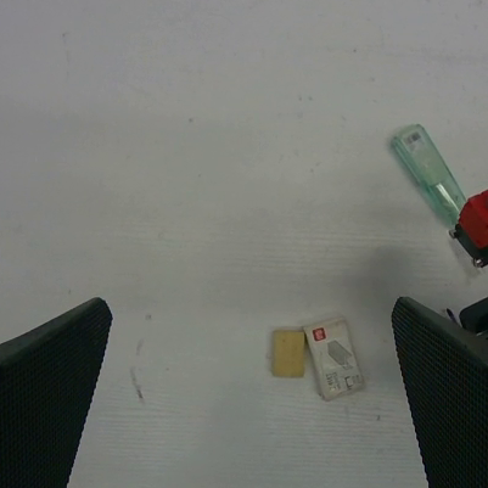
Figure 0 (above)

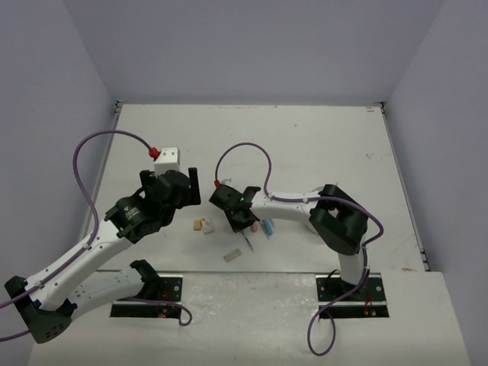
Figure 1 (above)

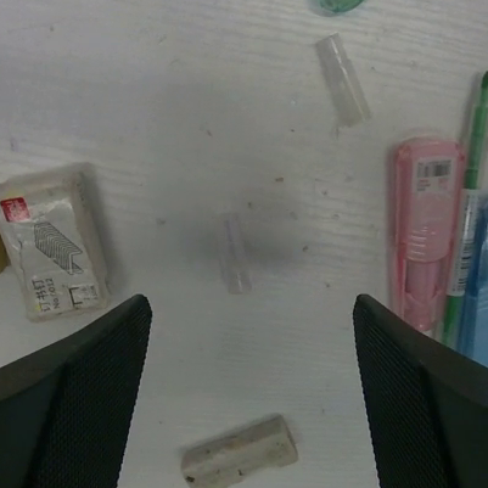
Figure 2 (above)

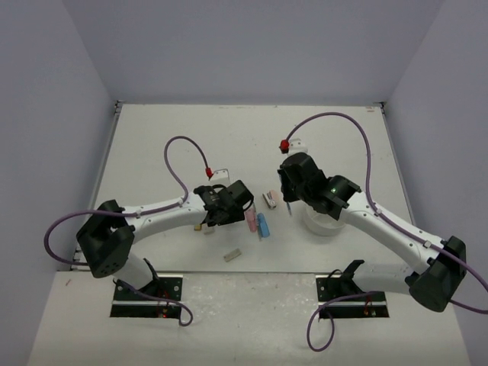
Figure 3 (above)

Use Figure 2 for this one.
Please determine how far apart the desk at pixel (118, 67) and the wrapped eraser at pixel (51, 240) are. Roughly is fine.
7cm

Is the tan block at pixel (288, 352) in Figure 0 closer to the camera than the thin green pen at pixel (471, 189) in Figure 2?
no

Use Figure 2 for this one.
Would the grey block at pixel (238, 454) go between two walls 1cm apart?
no

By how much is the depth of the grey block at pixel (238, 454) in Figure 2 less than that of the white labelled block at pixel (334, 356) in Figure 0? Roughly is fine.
11cm

